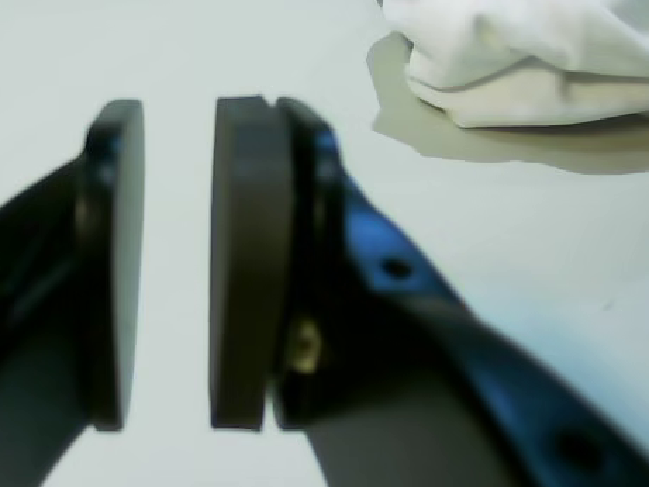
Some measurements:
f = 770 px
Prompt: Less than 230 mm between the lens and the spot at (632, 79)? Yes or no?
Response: No

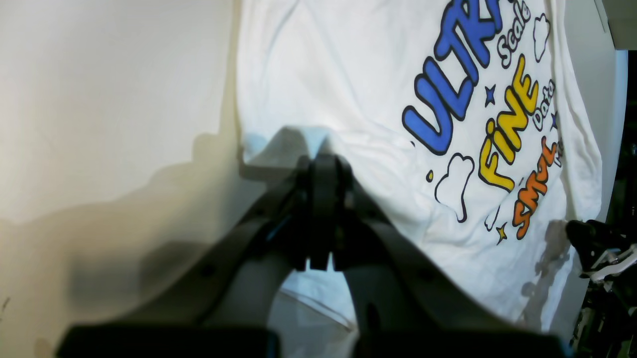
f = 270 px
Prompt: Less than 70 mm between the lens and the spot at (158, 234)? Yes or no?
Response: No

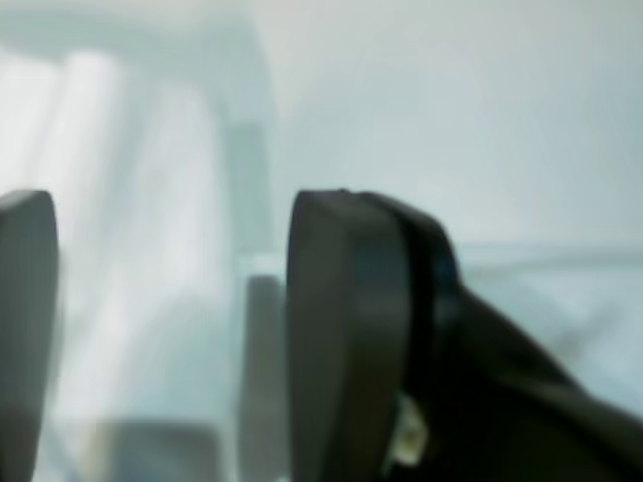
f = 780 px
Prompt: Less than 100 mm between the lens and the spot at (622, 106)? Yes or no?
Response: No

